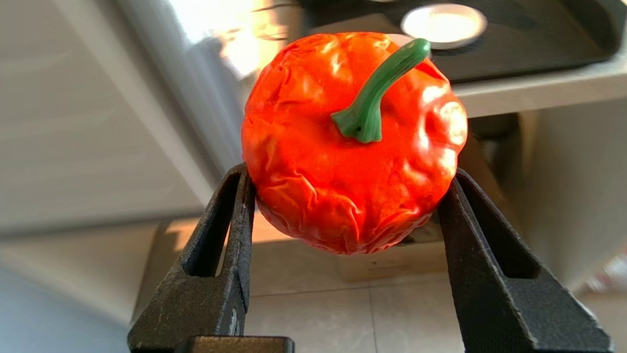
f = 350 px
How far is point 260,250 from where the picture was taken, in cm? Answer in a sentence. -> Relative to the camera, point 260,250 sits at a depth of 129.3 cm.
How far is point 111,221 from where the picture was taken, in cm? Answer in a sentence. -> Relative to the camera, point 111,221 sits at a depth of 49.3 cm.
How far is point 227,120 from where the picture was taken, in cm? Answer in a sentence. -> Relative to the camera, point 227,120 sits at a depth of 42.4 cm.
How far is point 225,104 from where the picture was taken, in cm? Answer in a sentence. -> Relative to the camera, point 225,104 sits at a depth of 41.8 cm.
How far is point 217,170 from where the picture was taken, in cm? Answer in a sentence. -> Relative to the camera, point 217,170 sits at a depth of 45.1 cm.
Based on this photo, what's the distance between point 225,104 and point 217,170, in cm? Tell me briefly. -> Straight-line distance, point 225,104 to point 217,170: 8.6 cm.
